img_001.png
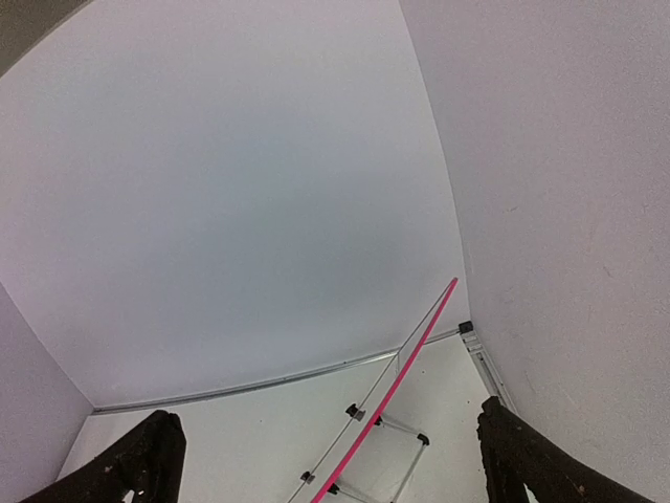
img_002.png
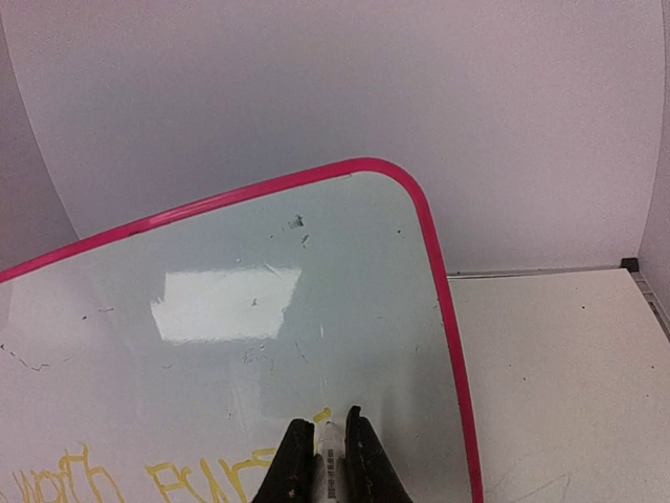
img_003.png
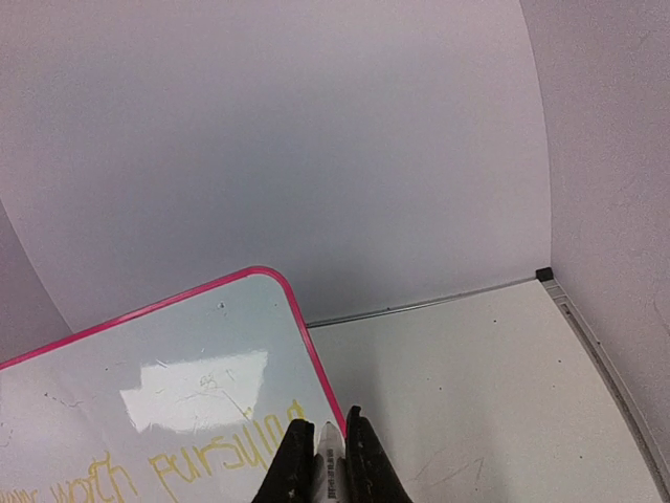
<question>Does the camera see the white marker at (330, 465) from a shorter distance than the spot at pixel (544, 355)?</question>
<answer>yep</answer>
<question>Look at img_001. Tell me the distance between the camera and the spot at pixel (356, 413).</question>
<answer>roughly 64.7cm</answer>
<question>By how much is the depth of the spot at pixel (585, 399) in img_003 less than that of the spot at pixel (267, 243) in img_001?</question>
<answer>34.3cm</answer>
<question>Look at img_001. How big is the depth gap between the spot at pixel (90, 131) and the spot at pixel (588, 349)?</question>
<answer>roughly 27.4cm</answer>
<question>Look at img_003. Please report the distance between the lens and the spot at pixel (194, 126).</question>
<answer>roughly 53.7cm</answer>
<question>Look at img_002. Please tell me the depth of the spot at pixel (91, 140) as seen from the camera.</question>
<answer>roughly 60.0cm</answer>
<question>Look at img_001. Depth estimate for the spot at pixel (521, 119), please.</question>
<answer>roughly 28.5cm</answer>
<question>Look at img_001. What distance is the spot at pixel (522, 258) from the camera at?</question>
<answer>roughly 38.9cm</answer>
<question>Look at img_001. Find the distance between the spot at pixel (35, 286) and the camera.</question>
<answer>roughly 71.9cm</answer>
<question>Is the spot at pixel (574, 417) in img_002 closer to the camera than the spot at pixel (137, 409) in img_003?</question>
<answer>nope</answer>
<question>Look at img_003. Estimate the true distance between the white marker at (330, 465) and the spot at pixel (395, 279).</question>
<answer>roughly 56.1cm</answer>
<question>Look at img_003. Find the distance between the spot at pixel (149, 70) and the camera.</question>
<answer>roughly 49.7cm</answer>
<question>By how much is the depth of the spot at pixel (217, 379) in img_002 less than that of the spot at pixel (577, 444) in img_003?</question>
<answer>14.2cm</answer>
